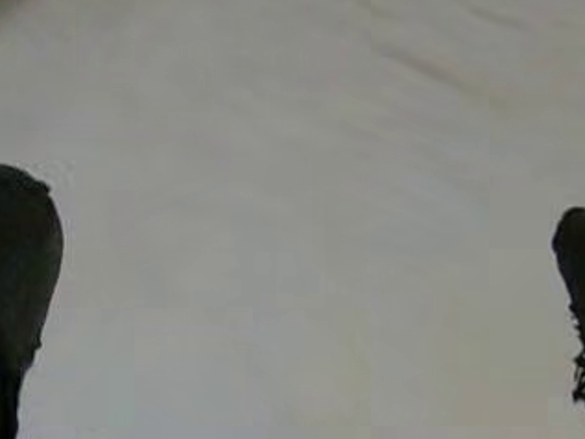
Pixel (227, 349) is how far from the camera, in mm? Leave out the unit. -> 365
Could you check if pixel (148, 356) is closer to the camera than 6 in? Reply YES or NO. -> NO
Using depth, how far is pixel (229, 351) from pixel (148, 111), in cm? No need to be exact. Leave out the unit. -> 25
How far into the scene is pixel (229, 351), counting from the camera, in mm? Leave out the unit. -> 364
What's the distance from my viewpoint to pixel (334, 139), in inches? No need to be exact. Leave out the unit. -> 20
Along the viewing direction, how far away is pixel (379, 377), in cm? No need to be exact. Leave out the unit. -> 35
